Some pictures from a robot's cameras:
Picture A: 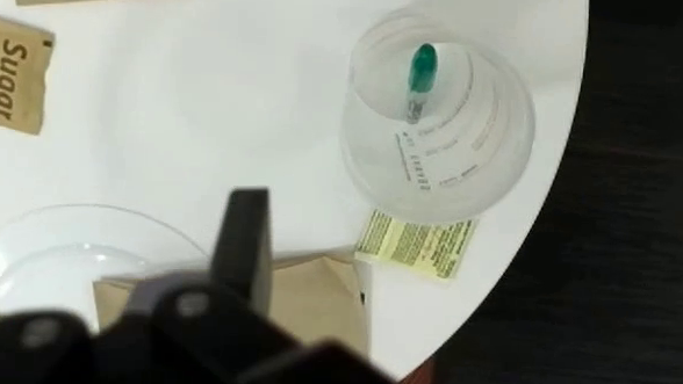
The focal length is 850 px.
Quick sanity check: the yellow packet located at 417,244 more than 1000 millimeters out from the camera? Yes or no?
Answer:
No.
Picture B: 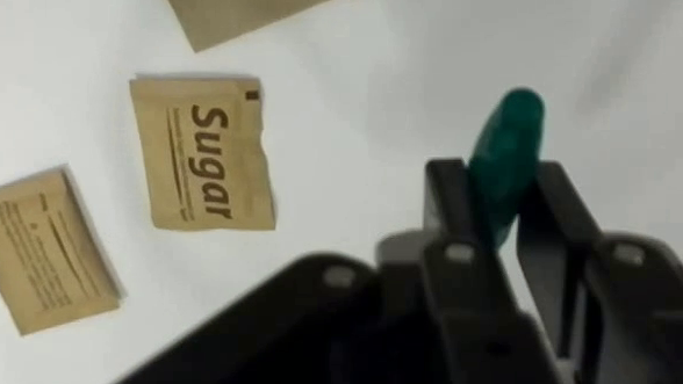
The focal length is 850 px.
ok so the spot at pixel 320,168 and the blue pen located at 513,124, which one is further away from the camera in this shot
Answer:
spot at pixel 320,168
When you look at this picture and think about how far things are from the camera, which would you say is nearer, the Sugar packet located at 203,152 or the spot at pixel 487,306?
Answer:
spot at pixel 487,306
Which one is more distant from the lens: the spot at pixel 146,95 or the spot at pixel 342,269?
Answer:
spot at pixel 146,95
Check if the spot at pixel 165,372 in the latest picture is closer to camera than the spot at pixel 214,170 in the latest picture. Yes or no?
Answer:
Yes.
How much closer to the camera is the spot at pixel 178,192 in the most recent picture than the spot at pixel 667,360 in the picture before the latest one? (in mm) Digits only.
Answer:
1187
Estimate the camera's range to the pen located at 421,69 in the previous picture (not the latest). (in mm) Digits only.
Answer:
382
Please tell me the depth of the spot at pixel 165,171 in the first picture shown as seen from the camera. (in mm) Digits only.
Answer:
508
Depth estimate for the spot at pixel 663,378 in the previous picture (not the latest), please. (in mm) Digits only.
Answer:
1528
